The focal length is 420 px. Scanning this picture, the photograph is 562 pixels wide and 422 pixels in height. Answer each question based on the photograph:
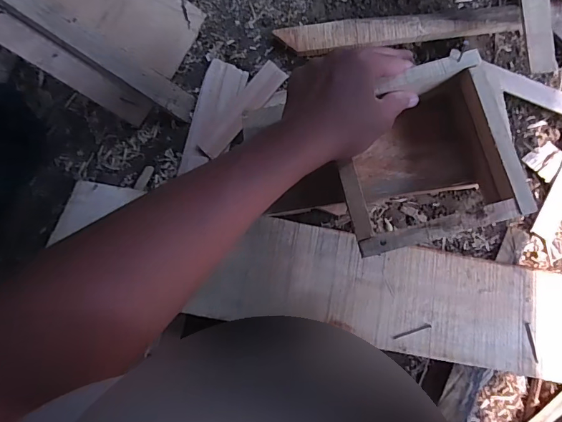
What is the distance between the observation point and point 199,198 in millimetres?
290

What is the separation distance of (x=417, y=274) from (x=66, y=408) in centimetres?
39.5

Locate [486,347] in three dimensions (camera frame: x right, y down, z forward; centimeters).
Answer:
(23.2, 15.1, 46.7)

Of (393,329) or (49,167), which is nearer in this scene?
(393,329)

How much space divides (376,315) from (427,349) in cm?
6.7

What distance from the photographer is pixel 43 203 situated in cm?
63.7

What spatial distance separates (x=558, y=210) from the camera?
1.606ft

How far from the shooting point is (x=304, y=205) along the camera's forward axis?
0.533 meters

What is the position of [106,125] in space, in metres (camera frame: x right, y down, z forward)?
(-0.228, -0.116, 0.582)

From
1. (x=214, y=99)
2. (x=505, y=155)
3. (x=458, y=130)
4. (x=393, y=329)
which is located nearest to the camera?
(x=505, y=155)

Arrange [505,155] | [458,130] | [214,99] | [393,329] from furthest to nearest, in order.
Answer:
[214,99]
[393,329]
[458,130]
[505,155]

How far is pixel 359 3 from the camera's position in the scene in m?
0.547

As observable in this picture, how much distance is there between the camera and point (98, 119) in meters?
0.582

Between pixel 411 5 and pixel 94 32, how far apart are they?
391 mm

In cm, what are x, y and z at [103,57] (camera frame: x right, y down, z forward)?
(-19.3, -17.2, 47.7)

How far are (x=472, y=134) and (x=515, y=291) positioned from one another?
213 mm

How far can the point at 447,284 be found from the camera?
0.488 meters

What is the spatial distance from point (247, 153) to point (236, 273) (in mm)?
233

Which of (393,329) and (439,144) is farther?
(393,329)

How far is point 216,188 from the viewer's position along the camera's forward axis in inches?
11.64

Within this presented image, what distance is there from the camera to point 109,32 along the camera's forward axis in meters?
0.484

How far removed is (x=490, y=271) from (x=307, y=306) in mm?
219

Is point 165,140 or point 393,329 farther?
point 165,140
